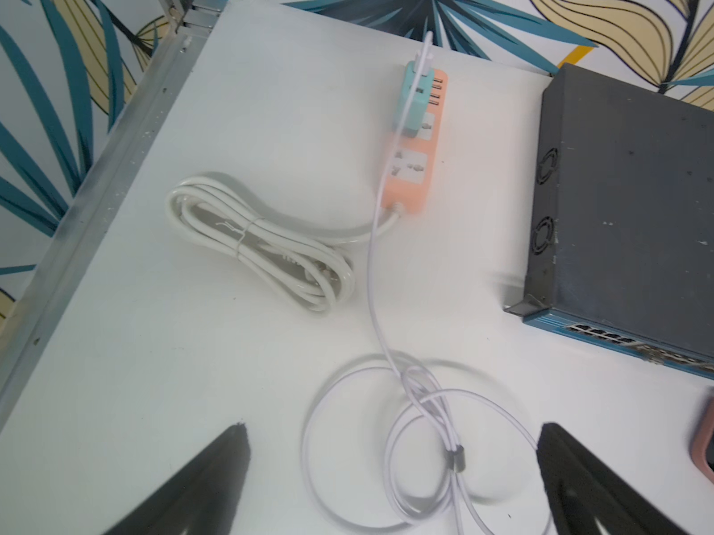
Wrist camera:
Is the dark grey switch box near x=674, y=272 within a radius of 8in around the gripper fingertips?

no

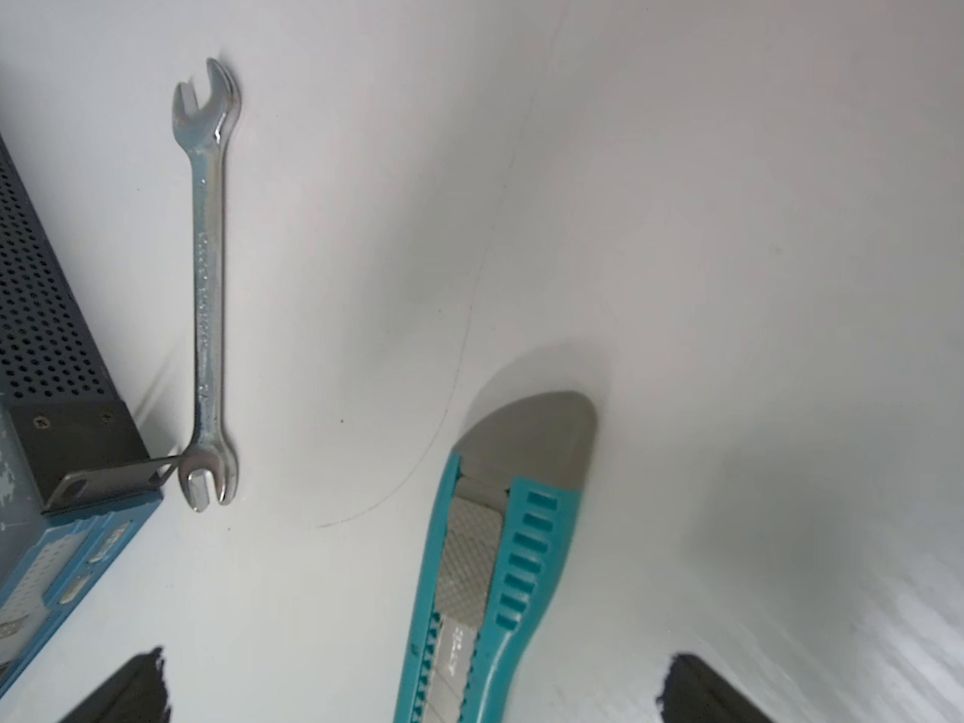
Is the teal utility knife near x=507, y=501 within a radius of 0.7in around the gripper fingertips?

no

